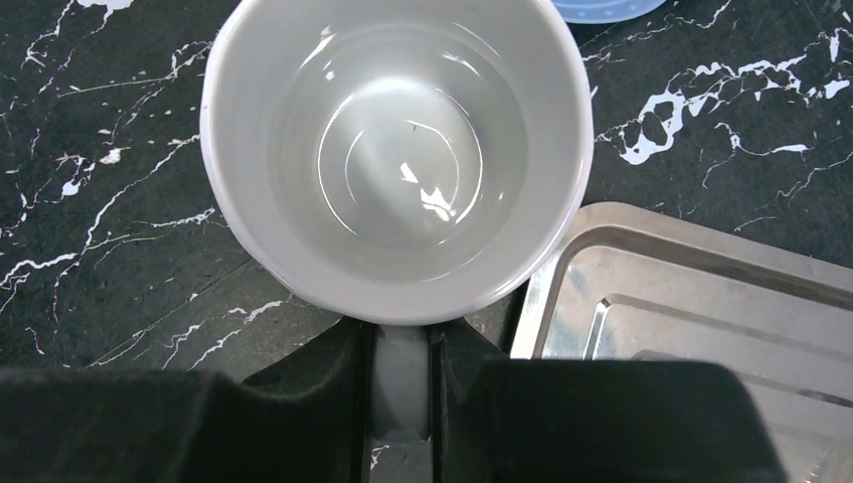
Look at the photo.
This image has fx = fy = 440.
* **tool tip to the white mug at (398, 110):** 6 cm.
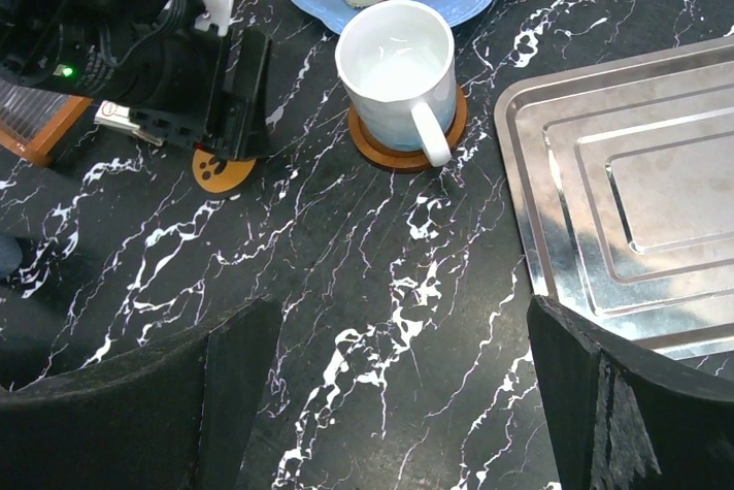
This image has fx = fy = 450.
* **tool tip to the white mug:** 25 cm.
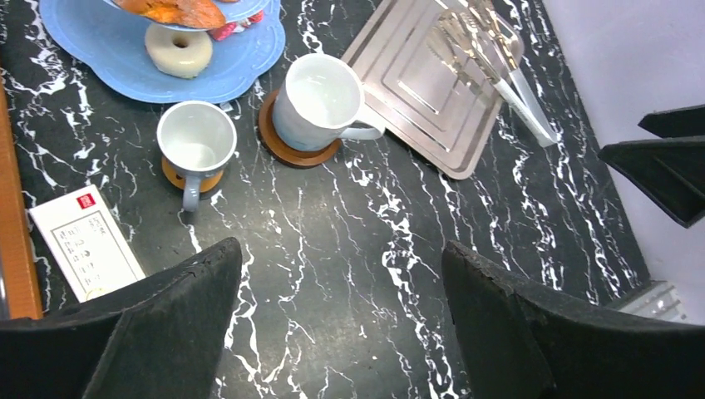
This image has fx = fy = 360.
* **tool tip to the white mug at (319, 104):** 28 cm.
